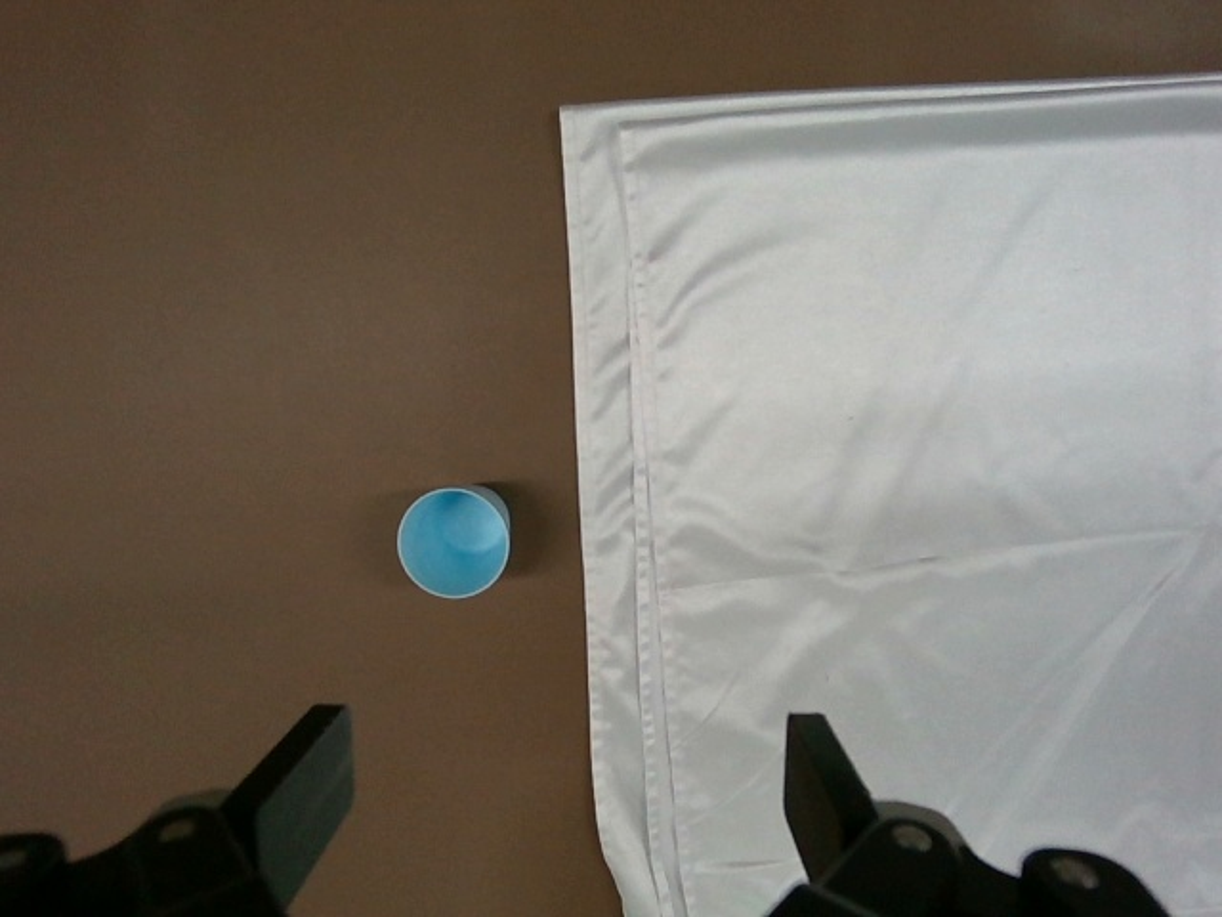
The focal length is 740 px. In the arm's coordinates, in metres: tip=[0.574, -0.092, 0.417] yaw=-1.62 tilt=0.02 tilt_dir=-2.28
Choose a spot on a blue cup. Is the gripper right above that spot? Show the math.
Blue cup: pixel (455, 530)
Where the gripper would land: (597, 493)
Offset right in the image ≈ -0.112 m
Offset up in the image ≈ -0.026 m
Image right, in the arm's axes = (cos(yaw), sin(yaw)) = (cos(-1.62), sin(-1.62)) = (-0.049, -0.999)
Image up, in the arm's axes = (-sin(yaw), cos(yaw)) = (0.999, -0.049)
Move = offset right × image right + offset up × image up = -0.112 × (-0.049, -0.999) + (-0.026) × (0.999, -0.049) = (-0.020, 0.113) m
Target = tip + move = (0.574, -0.092) + (-0.020, 0.113) = (0.554, 0.021) m
Distance to move = √((-0.020)² + 0.113²) = 0.115 m
Lined up (within 0.02 m)? 0.115 ≥ 0.02, so no
